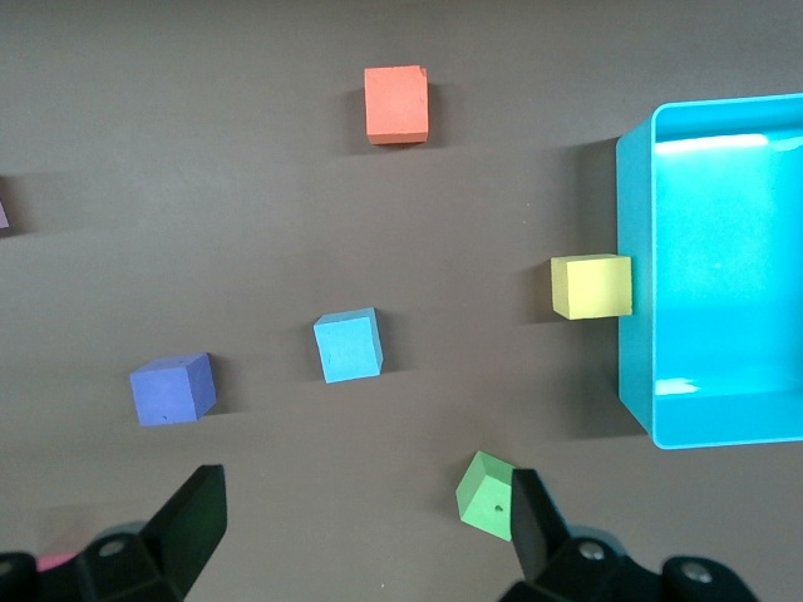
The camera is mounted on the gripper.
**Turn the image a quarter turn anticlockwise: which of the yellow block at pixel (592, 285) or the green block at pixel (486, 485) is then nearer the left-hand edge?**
the yellow block

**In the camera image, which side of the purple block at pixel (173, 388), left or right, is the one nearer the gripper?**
right

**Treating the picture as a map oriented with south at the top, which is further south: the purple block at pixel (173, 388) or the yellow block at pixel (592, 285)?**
the yellow block

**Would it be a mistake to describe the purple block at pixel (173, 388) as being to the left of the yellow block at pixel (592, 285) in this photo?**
no

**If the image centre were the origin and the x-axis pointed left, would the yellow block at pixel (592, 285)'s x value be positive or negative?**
negative

